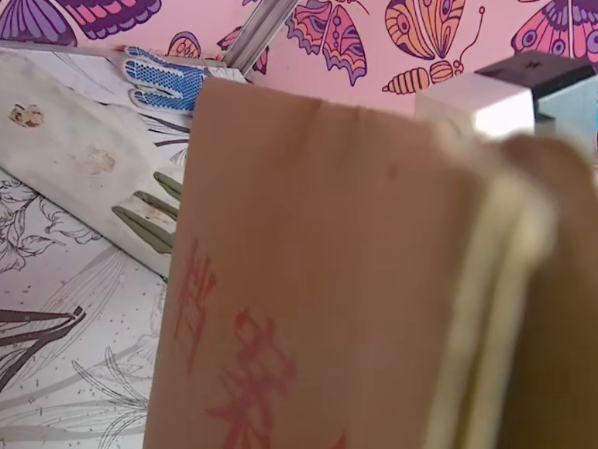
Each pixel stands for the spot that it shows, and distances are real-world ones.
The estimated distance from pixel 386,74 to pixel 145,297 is 49.3 centimetres.
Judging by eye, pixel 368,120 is 8.6 centimetres from the camera.
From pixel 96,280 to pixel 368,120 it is 43.6 centimetres.
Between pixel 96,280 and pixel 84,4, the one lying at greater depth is pixel 84,4.
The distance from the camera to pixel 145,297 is 49.7 centimetres.
